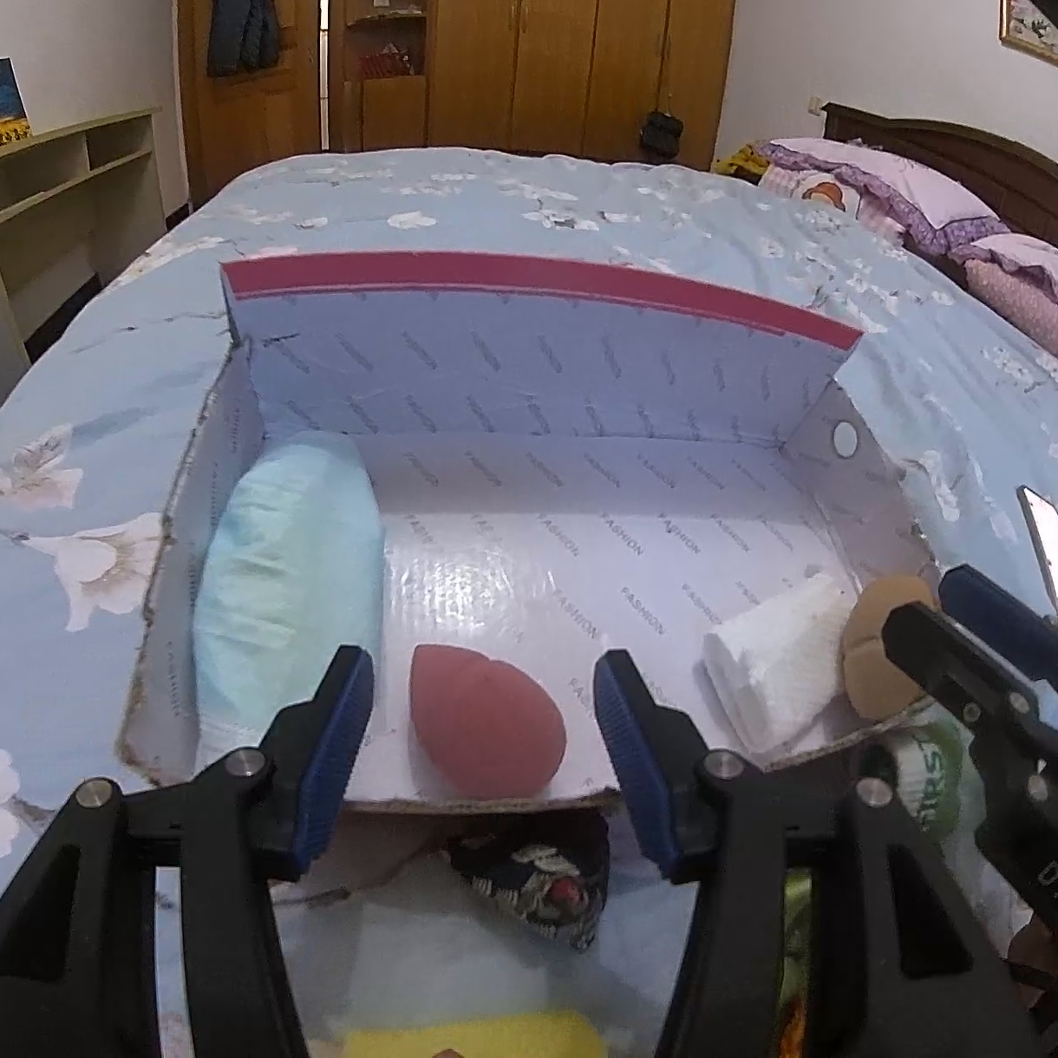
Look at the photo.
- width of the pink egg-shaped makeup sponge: 43 millimetres
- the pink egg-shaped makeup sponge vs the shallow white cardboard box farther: the shallow white cardboard box
